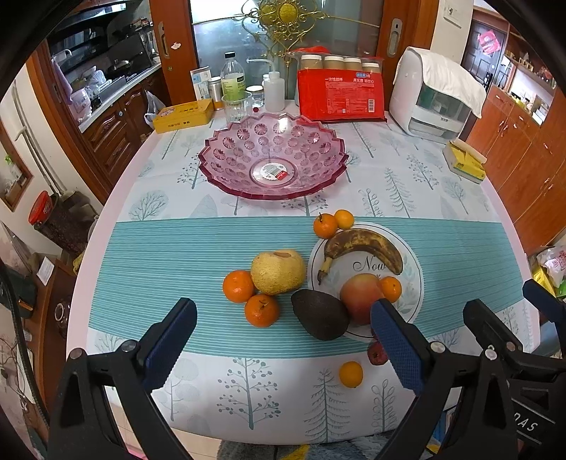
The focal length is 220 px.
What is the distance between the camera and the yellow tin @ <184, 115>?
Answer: 51.8 cm
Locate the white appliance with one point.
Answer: <430, 96>
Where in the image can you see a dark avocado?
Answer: <320, 318>
